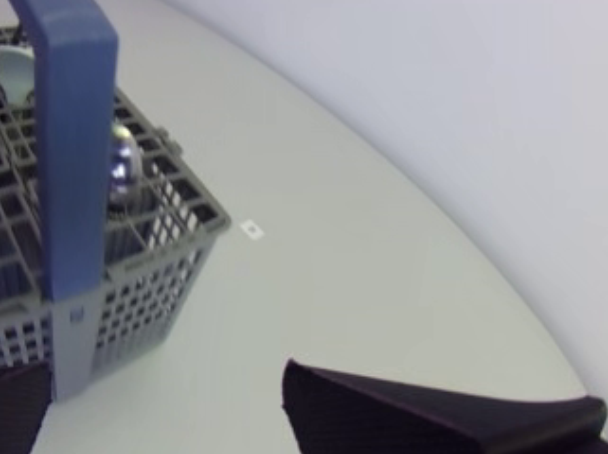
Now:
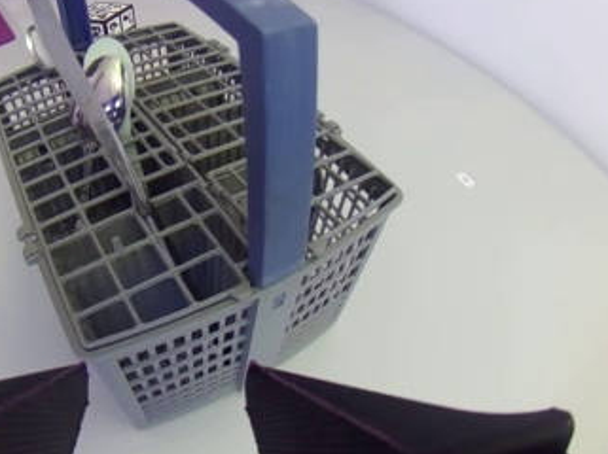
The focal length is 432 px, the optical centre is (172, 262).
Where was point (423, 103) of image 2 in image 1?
[224, 136]
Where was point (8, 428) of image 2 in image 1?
on the gripper
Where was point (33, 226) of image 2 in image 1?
moved
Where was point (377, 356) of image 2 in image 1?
[89, 451]
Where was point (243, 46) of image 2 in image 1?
moved
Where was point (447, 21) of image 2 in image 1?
[284, 45]
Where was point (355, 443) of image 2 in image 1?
on the gripper
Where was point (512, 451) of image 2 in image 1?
on the gripper
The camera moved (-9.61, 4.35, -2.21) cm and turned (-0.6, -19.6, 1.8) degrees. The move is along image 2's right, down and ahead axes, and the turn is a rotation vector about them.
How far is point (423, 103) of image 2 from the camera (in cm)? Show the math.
Same point in image 1: (224, 136)
Lens distortion: too large to triangulate
Depth by eye: about 40.6 cm
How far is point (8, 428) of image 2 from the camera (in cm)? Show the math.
Same point in image 1: it moves with the camera, so can't triangulate
Depth by eye: about 7.6 cm
